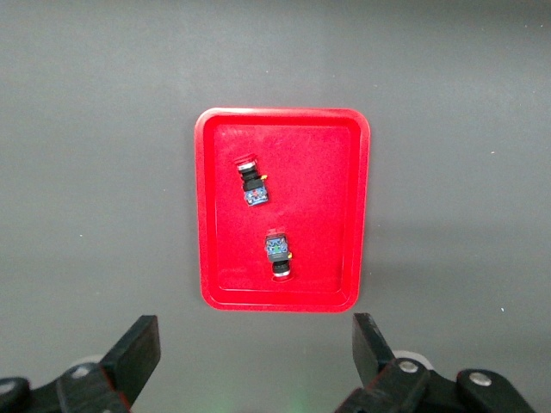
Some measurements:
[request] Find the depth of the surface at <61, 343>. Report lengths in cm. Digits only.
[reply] 61.7
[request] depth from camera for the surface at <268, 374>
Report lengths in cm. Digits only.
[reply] 62.1
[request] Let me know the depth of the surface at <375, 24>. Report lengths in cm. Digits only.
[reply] 49.3
